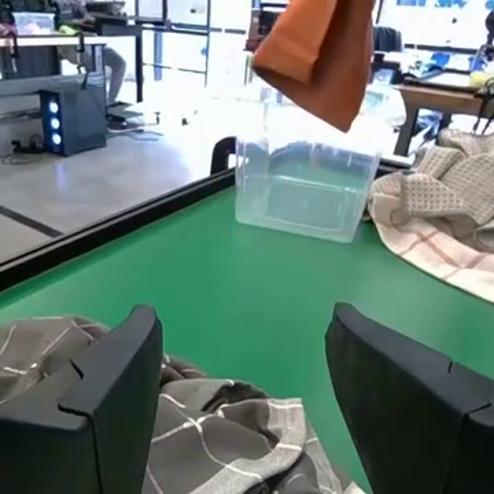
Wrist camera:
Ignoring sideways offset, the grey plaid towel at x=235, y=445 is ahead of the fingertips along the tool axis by 8.4 cm.
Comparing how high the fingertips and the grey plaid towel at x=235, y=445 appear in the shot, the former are higher.
